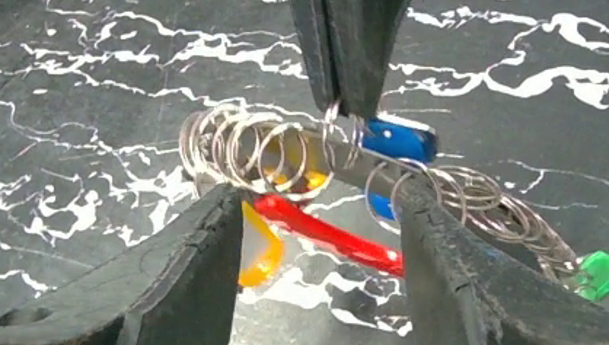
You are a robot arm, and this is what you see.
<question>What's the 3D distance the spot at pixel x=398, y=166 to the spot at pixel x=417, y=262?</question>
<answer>5.4 centimeters</answer>
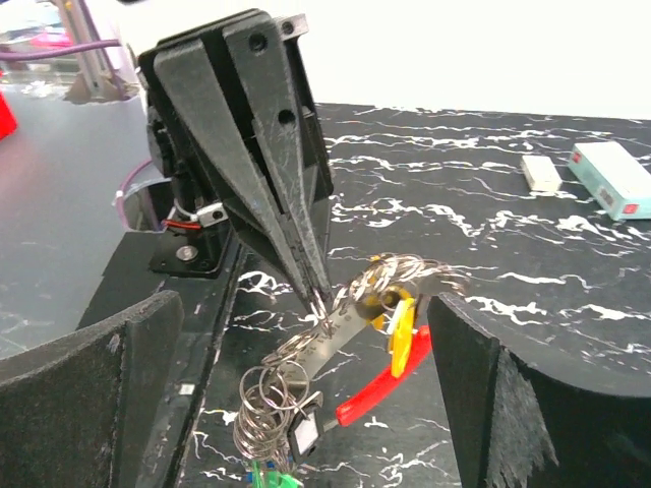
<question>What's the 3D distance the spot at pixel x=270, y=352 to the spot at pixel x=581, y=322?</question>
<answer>27.6 centimeters</answer>
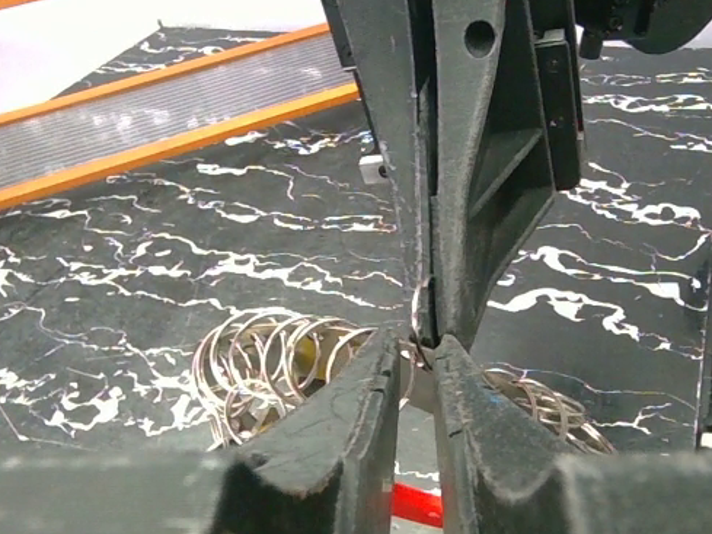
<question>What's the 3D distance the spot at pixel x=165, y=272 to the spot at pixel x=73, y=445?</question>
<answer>14.2 centimeters</answer>
